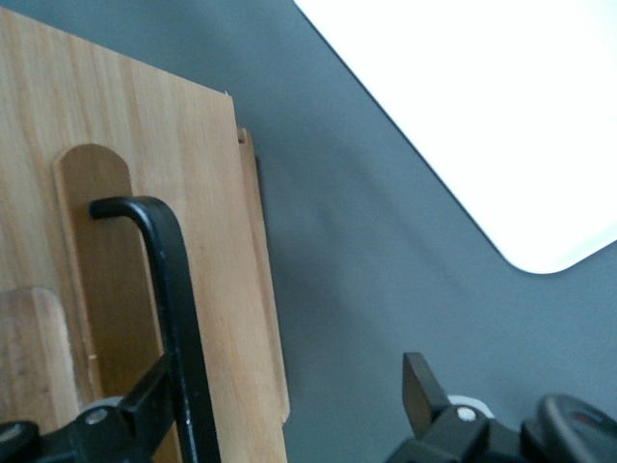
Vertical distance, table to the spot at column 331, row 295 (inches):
0.0
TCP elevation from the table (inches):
9.5
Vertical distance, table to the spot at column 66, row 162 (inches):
11.1
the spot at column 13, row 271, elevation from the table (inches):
11.9
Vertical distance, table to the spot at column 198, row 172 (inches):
7.9
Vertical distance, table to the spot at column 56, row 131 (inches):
11.0
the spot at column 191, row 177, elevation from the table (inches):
8.2
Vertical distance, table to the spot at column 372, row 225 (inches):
0.0
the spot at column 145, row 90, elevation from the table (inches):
9.1
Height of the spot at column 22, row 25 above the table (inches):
11.1
